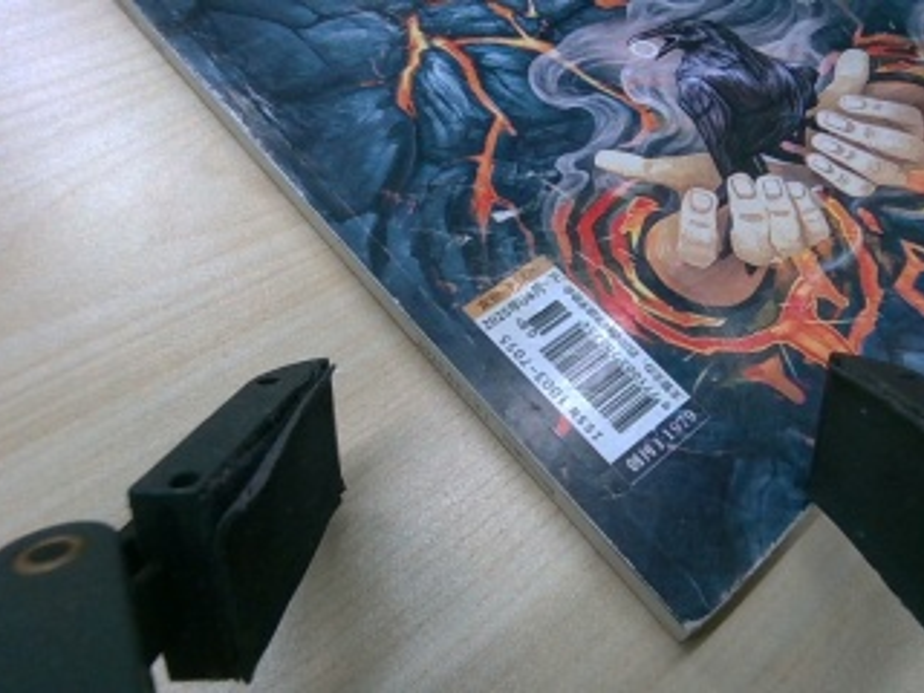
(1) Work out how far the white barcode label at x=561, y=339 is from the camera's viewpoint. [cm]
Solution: 11.4 centimeters.
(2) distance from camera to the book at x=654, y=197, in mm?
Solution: 134 millimeters.
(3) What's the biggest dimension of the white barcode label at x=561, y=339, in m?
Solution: 0.039 meters.
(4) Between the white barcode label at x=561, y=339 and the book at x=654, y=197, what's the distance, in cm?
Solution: 4.2 centimeters.
